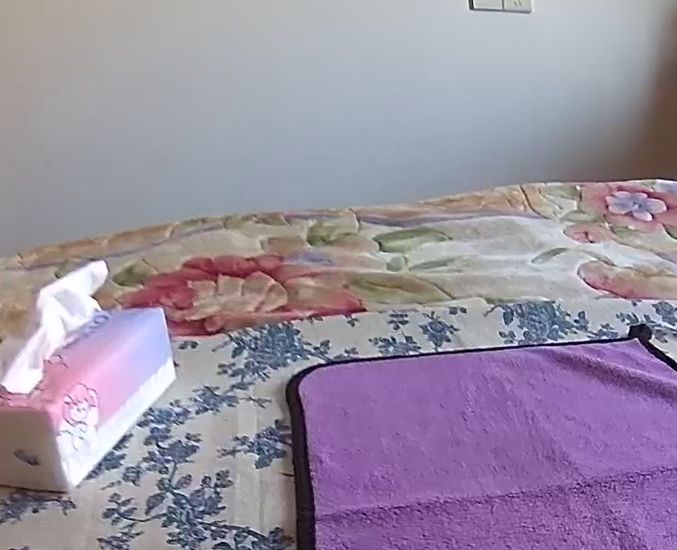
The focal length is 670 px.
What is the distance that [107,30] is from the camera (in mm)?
1522

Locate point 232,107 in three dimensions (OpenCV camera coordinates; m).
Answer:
(-0.255, -0.425, 1.627)

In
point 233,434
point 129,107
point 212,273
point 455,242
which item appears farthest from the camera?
point 129,107

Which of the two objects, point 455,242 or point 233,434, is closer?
point 233,434

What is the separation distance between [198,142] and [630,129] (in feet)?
3.884

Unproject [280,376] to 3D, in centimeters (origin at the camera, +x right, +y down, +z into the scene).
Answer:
(-4.1, 7.3, 47.2)

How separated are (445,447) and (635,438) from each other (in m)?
0.116

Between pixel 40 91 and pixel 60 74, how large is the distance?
0.219 feet

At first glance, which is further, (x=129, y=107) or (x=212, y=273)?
(x=129, y=107)

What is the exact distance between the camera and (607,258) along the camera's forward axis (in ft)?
2.548

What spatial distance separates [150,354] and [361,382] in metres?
0.144

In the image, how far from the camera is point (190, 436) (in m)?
0.392

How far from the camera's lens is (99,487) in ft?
1.113

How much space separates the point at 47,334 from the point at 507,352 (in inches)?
12.51

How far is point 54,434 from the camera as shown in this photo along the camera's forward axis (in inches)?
12.69

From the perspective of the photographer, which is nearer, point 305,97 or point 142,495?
point 142,495

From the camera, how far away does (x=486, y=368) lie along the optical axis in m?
0.455

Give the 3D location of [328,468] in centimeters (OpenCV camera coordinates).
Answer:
(-0.5, 10.2, 34.4)

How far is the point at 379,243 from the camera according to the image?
2.804 ft

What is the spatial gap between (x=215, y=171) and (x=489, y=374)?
4.361ft

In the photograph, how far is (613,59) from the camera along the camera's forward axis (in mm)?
1693

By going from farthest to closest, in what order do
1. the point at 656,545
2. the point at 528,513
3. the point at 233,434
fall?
1. the point at 233,434
2. the point at 528,513
3. the point at 656,545

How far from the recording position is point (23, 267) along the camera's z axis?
859 millimetres
